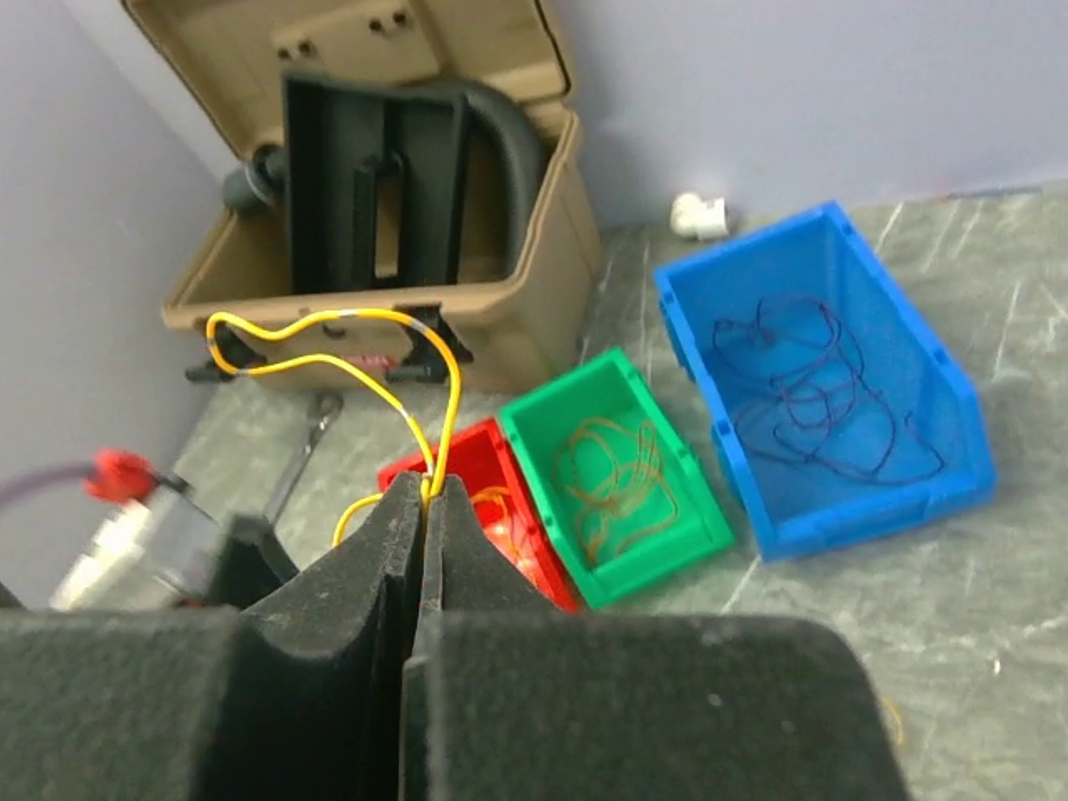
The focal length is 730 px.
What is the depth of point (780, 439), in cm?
59.2
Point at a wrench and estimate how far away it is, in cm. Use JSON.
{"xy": [326, 404], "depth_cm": 85.7}
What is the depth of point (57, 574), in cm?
83.4
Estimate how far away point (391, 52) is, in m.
0.717
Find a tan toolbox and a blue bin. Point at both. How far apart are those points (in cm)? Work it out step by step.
Tan toolbox: pixel (488, 40), depth ≈ 69.7 cm
Blue bin: pixel (838, 391), depth ≈ 59.4 cm
Offset in the image plane ≈ 44.3 cm
Depth offset = 69.7 − 59.4 = 10.3 cm
Total distance = √(offset in the image plane² + depth offset²) = √(44.3² + 10.3²) = 45.5 cm
